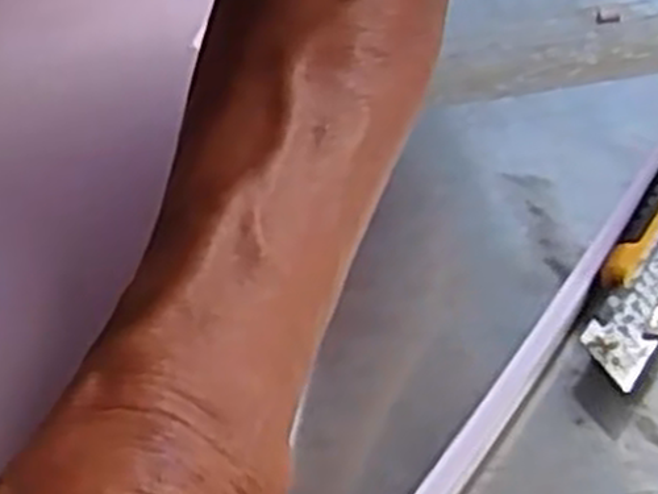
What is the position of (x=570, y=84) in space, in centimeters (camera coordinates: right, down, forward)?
(9.6, -6.6, 42.3)

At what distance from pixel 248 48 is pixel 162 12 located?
7.23 inches

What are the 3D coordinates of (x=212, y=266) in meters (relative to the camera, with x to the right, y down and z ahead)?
(-0.028, 0.005, 0.247)

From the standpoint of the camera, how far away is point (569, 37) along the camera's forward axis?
44.0cm

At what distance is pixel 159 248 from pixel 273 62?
6.5 cm

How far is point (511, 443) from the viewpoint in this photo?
29.2cm

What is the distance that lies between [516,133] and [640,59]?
7.1cm

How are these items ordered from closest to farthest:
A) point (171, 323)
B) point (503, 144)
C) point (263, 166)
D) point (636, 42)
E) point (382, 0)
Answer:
point (171, 323) < point (263, 166) < point (382, 0) < point (503, 144) < point (636, 42)

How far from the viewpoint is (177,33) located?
449 millimetres

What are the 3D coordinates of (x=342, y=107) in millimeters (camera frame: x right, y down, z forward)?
(4, -39, 286)

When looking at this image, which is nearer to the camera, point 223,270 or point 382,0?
point 223,270

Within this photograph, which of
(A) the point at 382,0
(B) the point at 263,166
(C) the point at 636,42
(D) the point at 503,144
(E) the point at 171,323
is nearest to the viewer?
(E) the point at 171,323

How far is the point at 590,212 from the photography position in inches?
13.97

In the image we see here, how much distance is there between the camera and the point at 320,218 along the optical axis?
0.894ft

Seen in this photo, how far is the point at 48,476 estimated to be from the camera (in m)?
0.208

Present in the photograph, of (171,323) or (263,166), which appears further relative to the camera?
(263,166)

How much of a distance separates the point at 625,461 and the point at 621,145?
0.136 meters

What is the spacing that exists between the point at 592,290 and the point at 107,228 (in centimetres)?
16.6

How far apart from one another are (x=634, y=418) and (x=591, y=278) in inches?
1.71

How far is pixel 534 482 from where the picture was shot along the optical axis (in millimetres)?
287

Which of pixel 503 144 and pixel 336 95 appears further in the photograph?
pixel 503 144

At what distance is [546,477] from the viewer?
0.946 ft

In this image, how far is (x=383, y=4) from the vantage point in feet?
1.000
